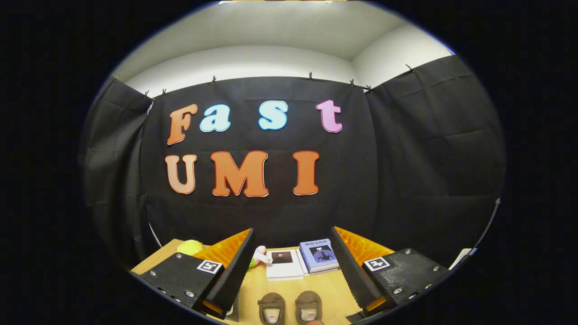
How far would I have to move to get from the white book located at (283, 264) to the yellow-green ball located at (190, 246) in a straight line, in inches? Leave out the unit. 19.1
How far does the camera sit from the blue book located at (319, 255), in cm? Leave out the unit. 52.8
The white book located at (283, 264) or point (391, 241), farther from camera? point (391, 241)
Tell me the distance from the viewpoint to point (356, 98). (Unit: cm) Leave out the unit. 100.7
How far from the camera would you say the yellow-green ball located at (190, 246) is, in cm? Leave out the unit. 51.4
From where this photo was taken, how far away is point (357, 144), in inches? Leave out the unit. 37.9
